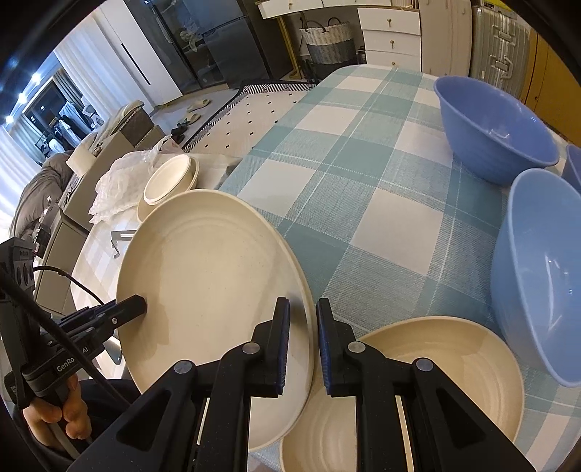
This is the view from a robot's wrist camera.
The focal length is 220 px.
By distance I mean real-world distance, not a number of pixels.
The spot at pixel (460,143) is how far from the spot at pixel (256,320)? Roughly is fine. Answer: That's roughly 27 centimetres.
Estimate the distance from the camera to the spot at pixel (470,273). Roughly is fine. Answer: About 17 centimetres from the camera.
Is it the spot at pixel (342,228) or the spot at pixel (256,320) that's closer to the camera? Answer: the spot at pixel (256,320)
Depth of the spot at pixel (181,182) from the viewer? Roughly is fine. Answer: Roughly 41 centimetres.
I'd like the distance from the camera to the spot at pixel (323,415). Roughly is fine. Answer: Looks like 15 centimetres.
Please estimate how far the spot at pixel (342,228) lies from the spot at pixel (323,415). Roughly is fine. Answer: Just about 18 centimetres.
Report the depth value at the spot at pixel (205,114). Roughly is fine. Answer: It's 156 centimetres away.
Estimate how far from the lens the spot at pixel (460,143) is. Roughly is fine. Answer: That's 18 centimetres.
